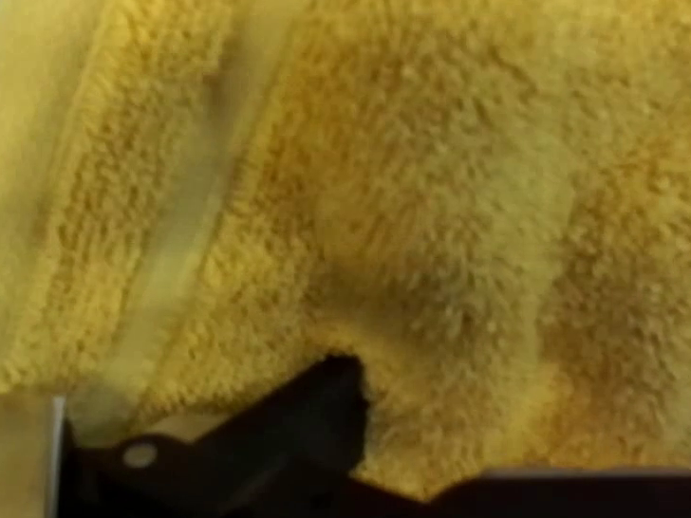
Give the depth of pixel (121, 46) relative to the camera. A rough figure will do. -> 111mm
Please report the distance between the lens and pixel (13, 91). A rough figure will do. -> 114mm
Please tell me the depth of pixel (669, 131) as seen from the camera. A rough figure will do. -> 119mm
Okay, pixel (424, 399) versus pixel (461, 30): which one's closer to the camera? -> pixel (461, 30)
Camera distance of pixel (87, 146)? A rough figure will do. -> 114mm
